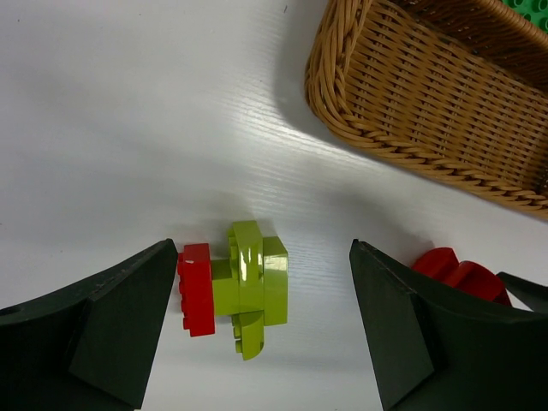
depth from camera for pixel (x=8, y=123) ~208 millimeters
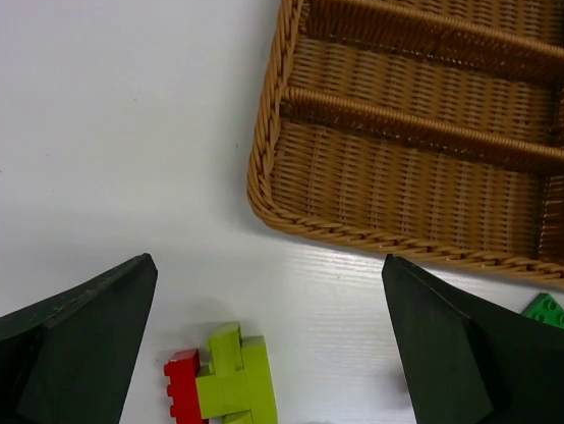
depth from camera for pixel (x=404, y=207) ~355 millimeters
